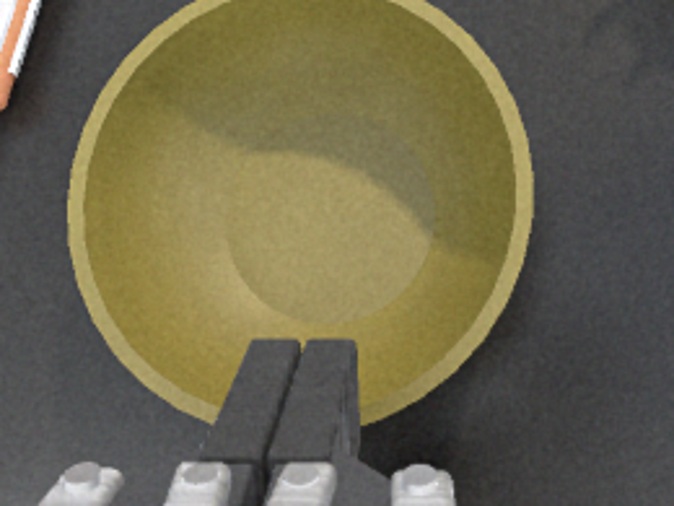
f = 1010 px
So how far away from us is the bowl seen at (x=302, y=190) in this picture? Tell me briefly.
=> The camera is 21.3 centimetres from the bowl seen at (x=302, y=190).
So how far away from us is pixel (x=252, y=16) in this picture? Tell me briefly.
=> The camera is 19.7 centimetres from pixel (x=252, y=16).
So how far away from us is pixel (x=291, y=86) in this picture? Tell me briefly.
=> The camera is 21.1 centimetres from pixel (x=291, y=86).
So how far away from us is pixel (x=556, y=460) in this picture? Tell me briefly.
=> The camera is 19.9 centimetres from pixel (x=556, y=460).
